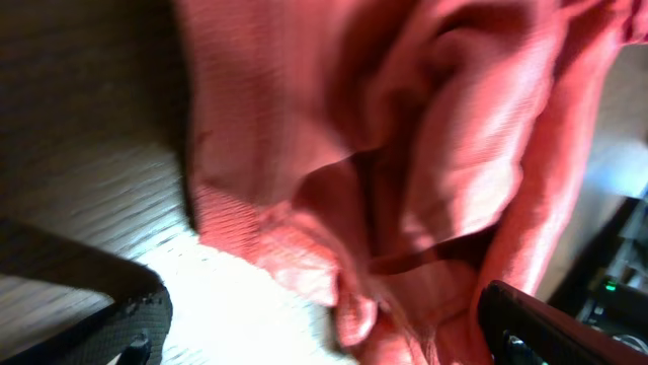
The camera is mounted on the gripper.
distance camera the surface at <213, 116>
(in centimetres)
Approx. 8.2 centimeters.
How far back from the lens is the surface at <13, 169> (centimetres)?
Approx. 7.1 centimeters.
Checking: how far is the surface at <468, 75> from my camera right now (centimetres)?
Approx. 7.9 centimeters.
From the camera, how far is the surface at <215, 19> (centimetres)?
Approx. 7.2 centimeters.
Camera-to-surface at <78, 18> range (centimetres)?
Approx. 7.1 centimeters.
